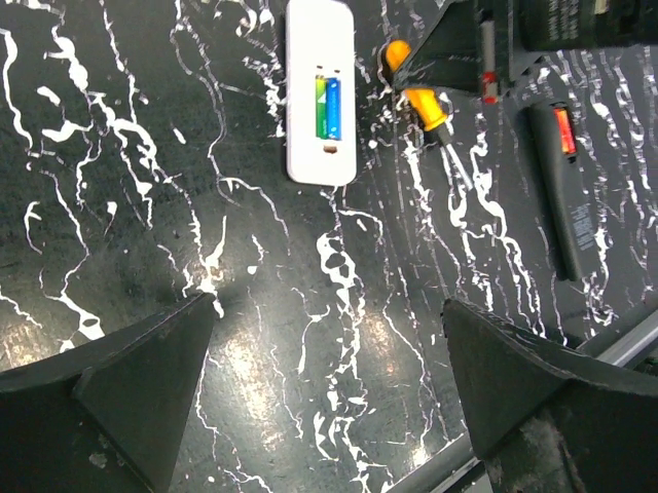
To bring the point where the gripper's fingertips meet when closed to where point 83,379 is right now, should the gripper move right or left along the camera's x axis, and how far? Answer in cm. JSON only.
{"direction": "left", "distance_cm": 4.3}

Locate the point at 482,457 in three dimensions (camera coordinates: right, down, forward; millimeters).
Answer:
(42, 58, 111)

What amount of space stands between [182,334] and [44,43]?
0.204 meters

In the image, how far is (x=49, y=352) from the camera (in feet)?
0.699

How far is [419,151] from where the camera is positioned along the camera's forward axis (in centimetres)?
33.4

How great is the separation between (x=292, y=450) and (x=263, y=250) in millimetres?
138

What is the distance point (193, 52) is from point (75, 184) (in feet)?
0.361

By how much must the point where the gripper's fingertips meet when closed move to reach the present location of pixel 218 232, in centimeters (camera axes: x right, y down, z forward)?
(-7.0, -3.1, 10.7)

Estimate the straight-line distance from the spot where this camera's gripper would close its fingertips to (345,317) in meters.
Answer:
0.150

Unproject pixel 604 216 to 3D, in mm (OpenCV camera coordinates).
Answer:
(311, -39, 451)

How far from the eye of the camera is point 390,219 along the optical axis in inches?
12.47

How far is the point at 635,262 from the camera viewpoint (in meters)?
0.478

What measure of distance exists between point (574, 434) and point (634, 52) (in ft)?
2.009

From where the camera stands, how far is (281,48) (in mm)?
282

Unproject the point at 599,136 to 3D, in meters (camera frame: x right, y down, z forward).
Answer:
(0.309, -0.131, 0.455)

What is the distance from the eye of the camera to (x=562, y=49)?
222 millimetres

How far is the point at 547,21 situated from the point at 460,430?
1.006 feet

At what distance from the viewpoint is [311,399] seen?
28.0 cm

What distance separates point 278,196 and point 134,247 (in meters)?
0.096

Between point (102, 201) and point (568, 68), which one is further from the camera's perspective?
point (568, 68)

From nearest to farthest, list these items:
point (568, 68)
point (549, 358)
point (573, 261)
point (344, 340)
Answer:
point (549, 358), point (344, 340), point (573, 261), point (568, 68)

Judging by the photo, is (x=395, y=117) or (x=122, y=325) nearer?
(x=122, y=325)

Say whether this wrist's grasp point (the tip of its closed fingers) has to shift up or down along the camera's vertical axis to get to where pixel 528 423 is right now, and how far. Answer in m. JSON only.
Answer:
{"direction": "down", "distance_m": 0.018}

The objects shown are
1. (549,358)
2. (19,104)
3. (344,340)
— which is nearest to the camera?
(549,358)

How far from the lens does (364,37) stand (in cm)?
31.4

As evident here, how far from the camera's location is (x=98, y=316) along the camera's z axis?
8.81 inches

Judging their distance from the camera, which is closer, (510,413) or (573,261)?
(510,413)
